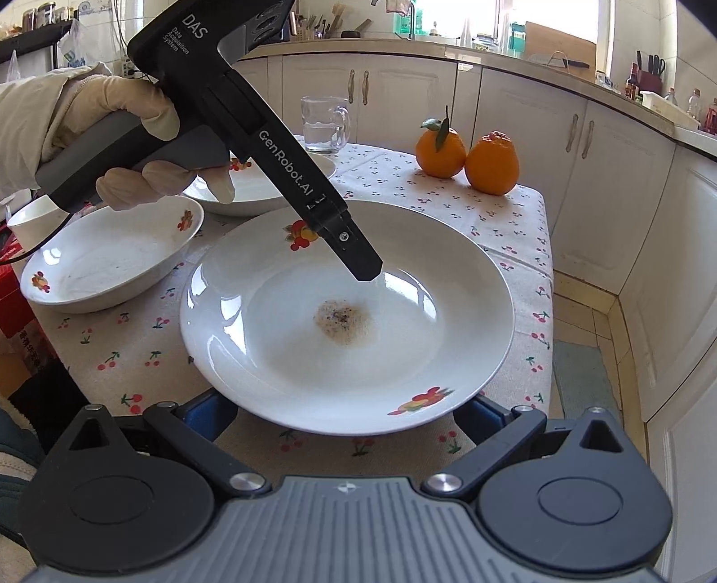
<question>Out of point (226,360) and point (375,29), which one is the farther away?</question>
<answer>Point (375,29) is the farther one.</answer>
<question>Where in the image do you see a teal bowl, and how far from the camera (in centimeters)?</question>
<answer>I can't find the teal bowl in this picture.</answer>
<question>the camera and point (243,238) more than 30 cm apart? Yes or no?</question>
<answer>No.</answer>
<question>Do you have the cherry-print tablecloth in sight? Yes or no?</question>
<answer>Yes.</answer>
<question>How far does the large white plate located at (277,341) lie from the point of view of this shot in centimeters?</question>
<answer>The camera is 16.3 cm from the large white plate located at (277,341).</answer>
